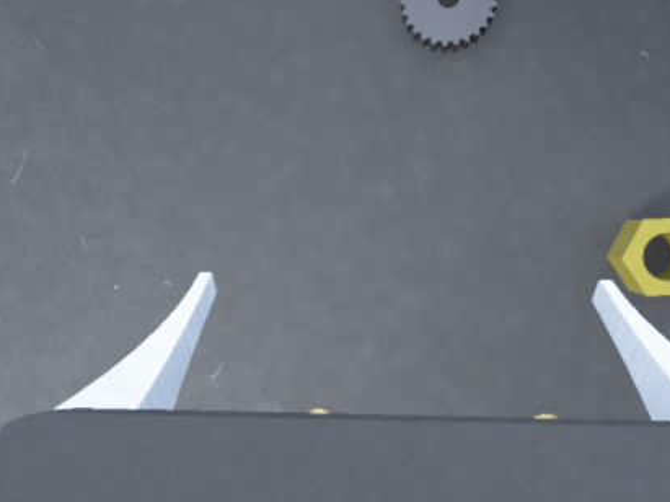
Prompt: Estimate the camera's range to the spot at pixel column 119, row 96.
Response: 25.1 centimetres

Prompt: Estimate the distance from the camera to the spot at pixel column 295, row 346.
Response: 24.1 centimetres

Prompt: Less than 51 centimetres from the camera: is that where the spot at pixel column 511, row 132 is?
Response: yes

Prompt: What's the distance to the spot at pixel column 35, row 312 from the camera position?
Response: 26.5 centimetres

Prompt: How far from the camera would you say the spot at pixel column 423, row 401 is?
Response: 23.2 centimetres

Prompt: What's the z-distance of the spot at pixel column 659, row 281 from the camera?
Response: 19.6 centimetres

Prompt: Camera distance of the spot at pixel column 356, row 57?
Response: 22.9 centimetres

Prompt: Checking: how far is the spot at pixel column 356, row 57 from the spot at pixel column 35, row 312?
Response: 21.2 centimetres

